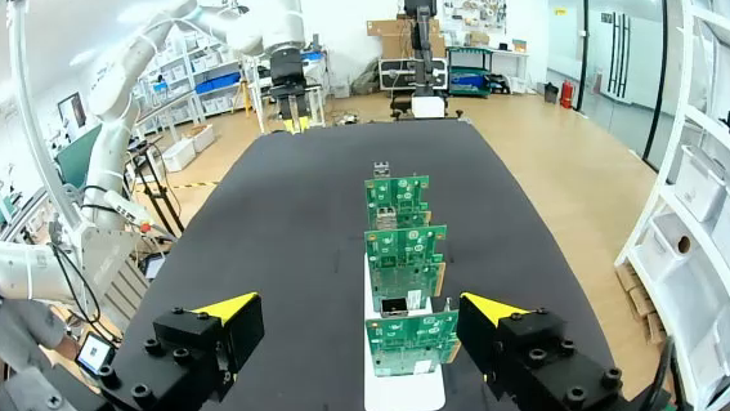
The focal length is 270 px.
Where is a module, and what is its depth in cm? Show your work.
Pixel: (406, 266)
Edge pixels: (371, 274), (444, 268)
Size in pixels = √((444 − 371)² + (274 − 268)²) = 73 px
Physical size ≈ 6.7 cm
Distance from the camera = focal length × physical size / size in pixels = 270 × 6.7 / 73 = 24.8 cm
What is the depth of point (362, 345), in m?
0.27
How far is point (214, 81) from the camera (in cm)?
390.5
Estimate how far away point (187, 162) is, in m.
2.75
